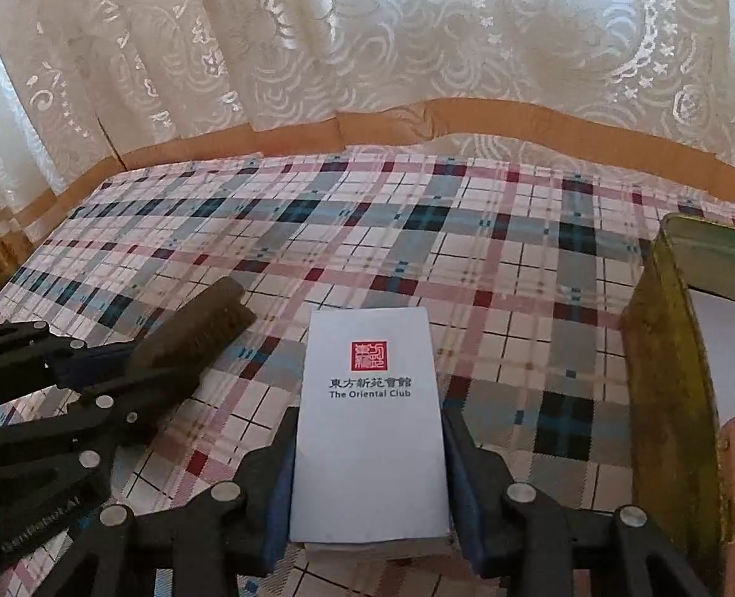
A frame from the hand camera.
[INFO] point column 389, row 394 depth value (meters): 0.107
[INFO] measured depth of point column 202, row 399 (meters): 0.152
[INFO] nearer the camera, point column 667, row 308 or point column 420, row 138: point column 667, row 308
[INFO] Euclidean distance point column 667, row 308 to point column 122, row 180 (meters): 0.517
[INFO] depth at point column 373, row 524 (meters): 0.082
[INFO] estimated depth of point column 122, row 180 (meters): 0.392
